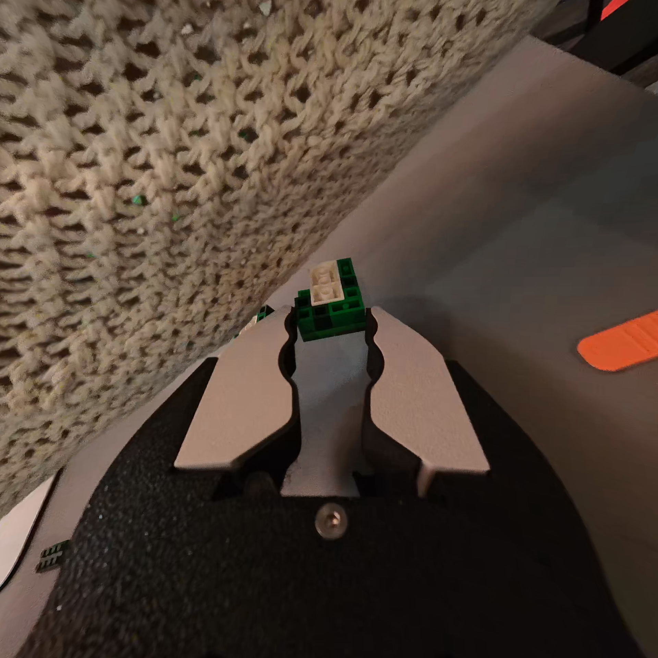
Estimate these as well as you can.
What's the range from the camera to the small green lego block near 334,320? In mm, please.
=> The distance from the camera to the small green lego block near 334,320 is 129 millimetres.
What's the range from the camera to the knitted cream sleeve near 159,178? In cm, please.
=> The z-distance from the camera to the knitted cream sleeve near 159,178 is 6 centimetres.
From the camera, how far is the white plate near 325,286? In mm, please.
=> The distance between the lens and the white plate near 325,286 is 138 millimetres.
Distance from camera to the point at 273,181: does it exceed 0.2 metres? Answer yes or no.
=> No.
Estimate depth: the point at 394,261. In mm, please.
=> The distance between the lens and the point at 394,261 is 195 millimetres.
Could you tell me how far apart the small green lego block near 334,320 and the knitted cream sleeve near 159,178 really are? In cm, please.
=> The small green lego block near 334,320 and the knitted cream sleeve near 159,178 sit about 8 centimetres from each other.
